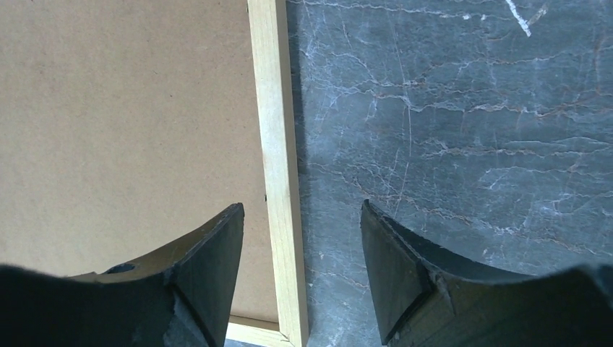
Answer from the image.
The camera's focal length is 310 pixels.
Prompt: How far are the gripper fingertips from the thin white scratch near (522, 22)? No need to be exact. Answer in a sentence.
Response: The straight-line distance between the gripper tips and the thin white scratch near (522, 22) is 13 cm.

